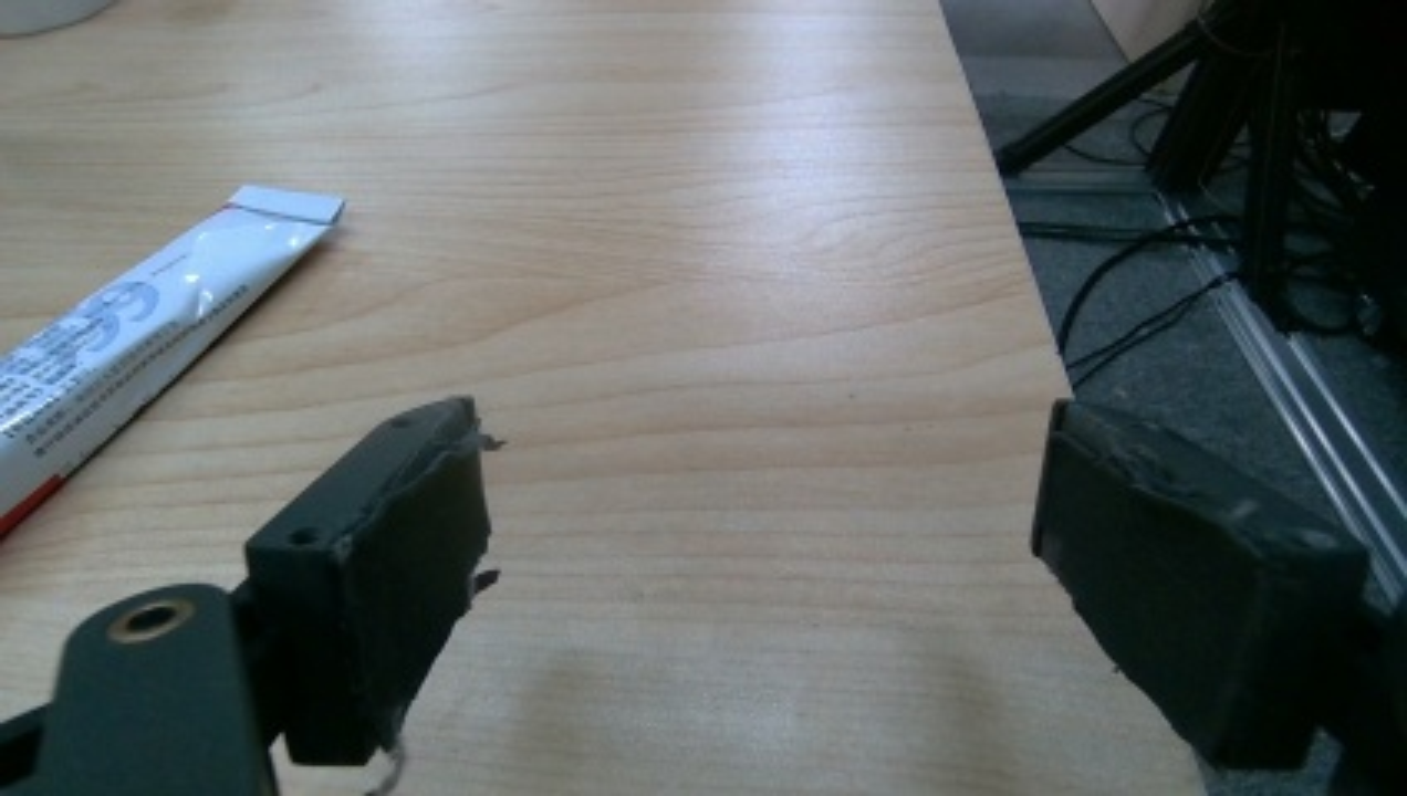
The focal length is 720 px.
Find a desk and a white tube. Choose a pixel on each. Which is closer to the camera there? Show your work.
Desk: pixel (698, 213), depth ≈ 18.9 cm
White tube: pixel (127, 339), depth ≈ 14.6 cm
Depths: 14.6 < 18.9
Closer: white tube
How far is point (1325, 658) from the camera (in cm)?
6.1
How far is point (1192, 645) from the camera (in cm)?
6.7
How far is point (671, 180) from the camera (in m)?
0.199
